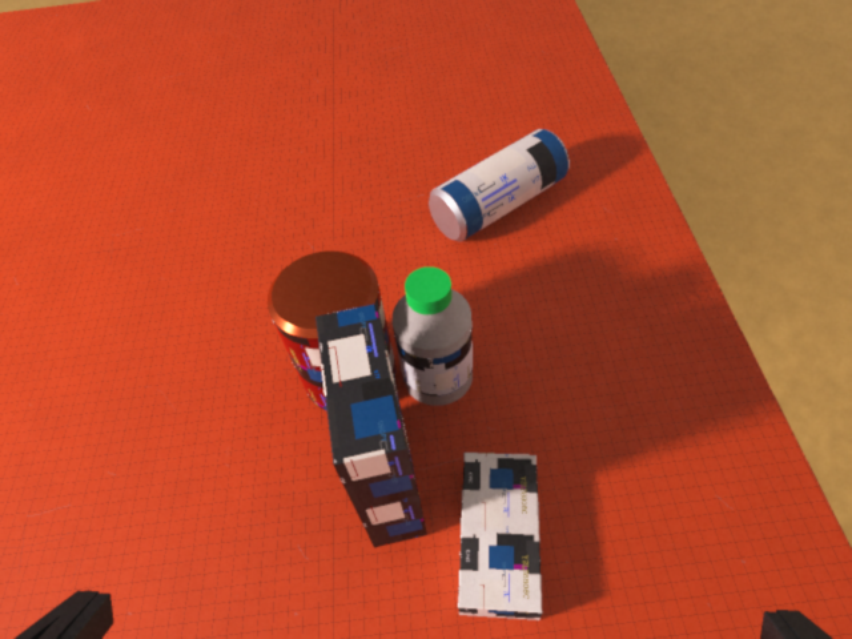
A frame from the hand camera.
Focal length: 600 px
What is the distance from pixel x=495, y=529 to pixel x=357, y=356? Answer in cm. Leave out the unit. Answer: 15
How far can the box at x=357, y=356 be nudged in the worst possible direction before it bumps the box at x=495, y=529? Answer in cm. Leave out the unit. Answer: 2
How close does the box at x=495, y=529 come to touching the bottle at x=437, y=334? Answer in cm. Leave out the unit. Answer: 5
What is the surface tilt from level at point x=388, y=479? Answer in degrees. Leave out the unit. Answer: 90
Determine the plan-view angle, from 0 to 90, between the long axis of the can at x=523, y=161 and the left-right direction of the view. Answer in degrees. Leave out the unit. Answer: 37
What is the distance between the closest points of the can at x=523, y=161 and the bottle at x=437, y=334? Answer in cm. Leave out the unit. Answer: 11
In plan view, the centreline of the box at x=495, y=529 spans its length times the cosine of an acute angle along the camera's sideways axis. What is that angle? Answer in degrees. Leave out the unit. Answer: 86
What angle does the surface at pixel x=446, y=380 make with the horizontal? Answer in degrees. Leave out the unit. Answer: 90
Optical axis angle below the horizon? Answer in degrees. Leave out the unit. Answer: 53
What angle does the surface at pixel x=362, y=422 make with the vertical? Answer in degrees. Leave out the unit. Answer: 90
